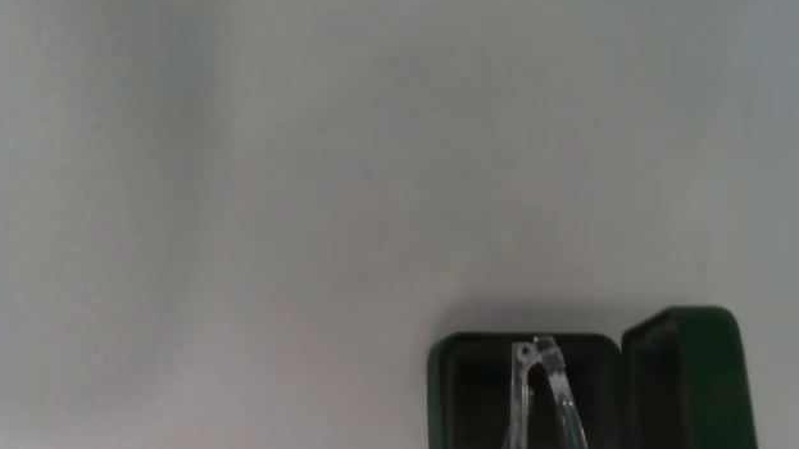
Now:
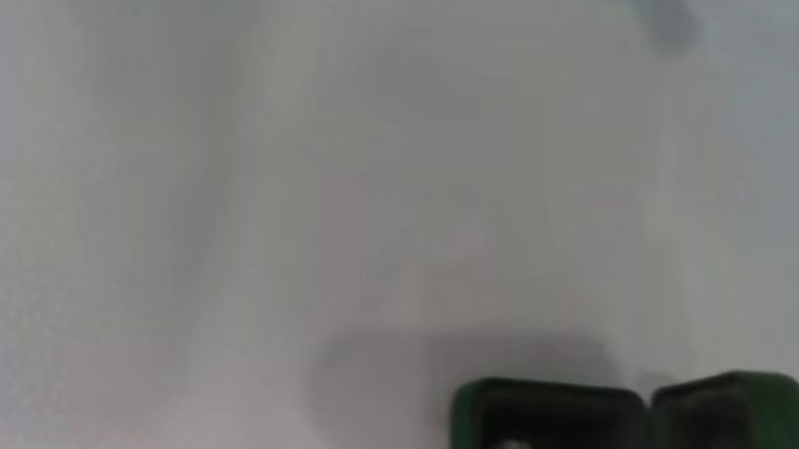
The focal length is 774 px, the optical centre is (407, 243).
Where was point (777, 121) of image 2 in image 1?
[763, 53]
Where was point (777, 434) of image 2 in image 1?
[710, 363]
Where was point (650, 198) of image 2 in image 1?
[626, 146]
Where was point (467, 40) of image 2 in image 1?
[426, 12]
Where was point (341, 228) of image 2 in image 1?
[311, 206]
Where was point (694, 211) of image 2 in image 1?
[673, 154]
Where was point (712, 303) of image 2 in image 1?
[697, 243]
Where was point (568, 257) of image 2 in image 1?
[541, 212]
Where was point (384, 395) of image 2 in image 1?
[362, 358]
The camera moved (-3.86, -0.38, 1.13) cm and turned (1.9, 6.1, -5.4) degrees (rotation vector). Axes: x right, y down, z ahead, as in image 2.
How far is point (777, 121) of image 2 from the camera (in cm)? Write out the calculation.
Match in image 1: (763, 53)
Lens distortion: small
Corrected for the turn = (763, 53) rotated by (-1.9, -6.1, 5.4) degrees = (680, 116)
Shift in x = 680 - 777 = -97 px
Pixels from centre = 680 - 407 = 273 px
Depth = (focal length × move right - pixels from centre × move ahead) / shift = (774 × (-3.86) - 273 × 1.13) / (-97) = (-2987.64 - 308.49) / (-97) = -3296.13 / (-97) = 34.0 cm
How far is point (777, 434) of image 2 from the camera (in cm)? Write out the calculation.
Match in image 1: (710, 363)
Lens distortion: small
Corrected for the turn = (710, 363) rotated by (-1.9, -6.1, 5.4) degrees = (607, 408)
Shift in x = 607 - 777 = -170 px
Pixels from centre = 607 - 407 = 200 px
Depth = (focal length × move right - pixels from centre × move ahead) / shift = (774 × (-3.86) - 200 × 1.13) / (-170) = (-2987.64 - 226) / (-170) = -3213.64 / (-170) = 18.9 cm
